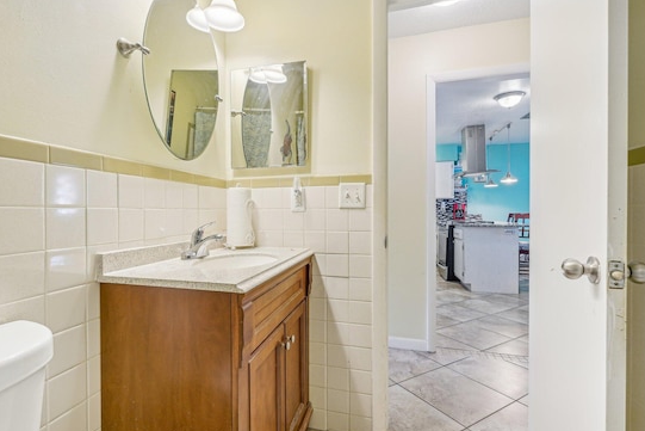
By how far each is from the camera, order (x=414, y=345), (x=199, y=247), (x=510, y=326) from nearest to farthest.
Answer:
(x=199, y=247), (x=414, y=345), (x=510, y=326)

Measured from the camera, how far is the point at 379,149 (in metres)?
1.37

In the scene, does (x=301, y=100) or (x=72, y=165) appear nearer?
(x=72, y=165)

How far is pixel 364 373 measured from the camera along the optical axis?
4.53ft

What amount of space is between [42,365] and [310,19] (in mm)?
1602

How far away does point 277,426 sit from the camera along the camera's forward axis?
1.02 meters

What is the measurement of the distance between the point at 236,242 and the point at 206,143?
0.49 m

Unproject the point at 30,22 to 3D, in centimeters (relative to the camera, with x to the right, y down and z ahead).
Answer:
(-72, -47, 67)

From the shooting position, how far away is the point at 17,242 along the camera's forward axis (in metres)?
0.64

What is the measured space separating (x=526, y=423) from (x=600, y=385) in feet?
3.46

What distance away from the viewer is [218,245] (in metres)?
1.43

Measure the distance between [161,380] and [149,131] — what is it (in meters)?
0.82

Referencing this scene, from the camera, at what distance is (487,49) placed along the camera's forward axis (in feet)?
7.42

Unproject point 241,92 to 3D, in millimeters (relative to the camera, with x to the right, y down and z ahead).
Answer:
(-427, -637, 1510)

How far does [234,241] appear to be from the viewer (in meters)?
1.38

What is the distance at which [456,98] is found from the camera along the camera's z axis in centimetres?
391

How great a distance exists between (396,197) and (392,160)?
0.30 meters

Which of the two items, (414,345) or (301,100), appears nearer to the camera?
(301,100)

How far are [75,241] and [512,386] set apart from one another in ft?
7.68

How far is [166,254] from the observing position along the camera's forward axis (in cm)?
106

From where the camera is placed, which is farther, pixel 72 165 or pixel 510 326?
pixel 510 326

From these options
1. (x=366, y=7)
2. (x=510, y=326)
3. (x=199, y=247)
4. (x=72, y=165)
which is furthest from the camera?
(x=510, y=326)

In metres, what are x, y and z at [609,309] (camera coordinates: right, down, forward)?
(0.66, 0.22, 0.74)
